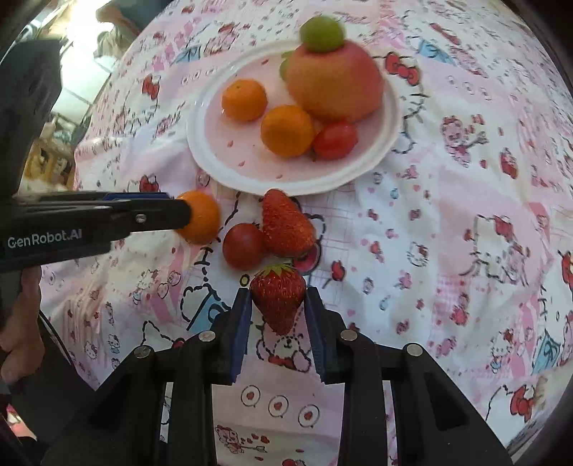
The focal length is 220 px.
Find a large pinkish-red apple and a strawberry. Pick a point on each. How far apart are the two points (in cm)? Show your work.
Large pinkish-red apple: pixel (339, 84), depth: about 12.1 cm
Strawberry: pixel (277, 288), depth: about 11.6 cm
Offset across the image: about 13.9 cm
Depth offset = 12.1 - 11.6 = 0.5 cm
Straight-line distance = sqrt(offset across the image^2 + depth offset^2) = sqrt(13.9^2 + 0.5^2) = 13.9 cm
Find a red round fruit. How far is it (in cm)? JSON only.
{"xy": [337, 139], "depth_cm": 15.1}
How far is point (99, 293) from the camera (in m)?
0.18
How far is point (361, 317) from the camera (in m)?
0.14
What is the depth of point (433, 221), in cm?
13.2
